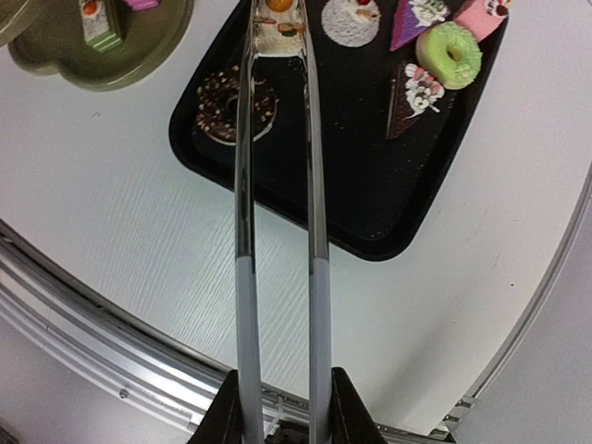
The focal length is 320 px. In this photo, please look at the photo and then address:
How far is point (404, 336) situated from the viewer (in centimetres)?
31.8

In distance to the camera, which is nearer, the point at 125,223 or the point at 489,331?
the point at 125,223

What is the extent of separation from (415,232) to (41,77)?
43.1cm

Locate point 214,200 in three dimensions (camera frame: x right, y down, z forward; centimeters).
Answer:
(-6.9, -2.1, 28.7)

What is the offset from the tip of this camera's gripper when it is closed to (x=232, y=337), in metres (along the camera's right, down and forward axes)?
(-0.058, 0.066, 0.216)

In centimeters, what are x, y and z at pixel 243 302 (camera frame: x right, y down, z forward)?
(-1.2, 2.0, 7.8)

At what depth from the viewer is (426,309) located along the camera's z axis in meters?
0.314

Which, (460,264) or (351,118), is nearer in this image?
(351,118)

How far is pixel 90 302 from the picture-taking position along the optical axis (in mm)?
301

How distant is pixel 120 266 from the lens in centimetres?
29.4

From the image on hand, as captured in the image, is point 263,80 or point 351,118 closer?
point 263,80

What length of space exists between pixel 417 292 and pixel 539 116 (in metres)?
0.261

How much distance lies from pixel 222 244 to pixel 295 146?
0.113 metres

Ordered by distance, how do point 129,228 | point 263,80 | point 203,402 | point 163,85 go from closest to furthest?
point 263,80 → point 163,85 → point 129,228 → point 203,402

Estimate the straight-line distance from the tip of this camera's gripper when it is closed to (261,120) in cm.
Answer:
20.7

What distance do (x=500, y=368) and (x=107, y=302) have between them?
1.710 ft

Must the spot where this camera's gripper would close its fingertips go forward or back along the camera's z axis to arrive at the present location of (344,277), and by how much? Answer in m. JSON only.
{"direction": "forward", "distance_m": 0.210}

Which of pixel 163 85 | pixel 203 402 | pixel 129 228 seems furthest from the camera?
pixel 203 402

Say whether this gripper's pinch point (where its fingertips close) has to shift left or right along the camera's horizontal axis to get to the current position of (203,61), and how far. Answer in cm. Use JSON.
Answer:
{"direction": "left", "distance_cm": 7.4}

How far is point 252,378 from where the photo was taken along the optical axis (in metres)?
0.073

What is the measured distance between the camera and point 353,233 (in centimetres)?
29.6

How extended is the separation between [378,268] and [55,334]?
0.377 m

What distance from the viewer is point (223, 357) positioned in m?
0.314

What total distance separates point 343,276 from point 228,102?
192mm

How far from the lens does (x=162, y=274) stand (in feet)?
0.975

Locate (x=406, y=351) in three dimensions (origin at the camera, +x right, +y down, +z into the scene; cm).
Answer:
(13.1, 14.4, 32.1)

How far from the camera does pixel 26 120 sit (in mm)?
263
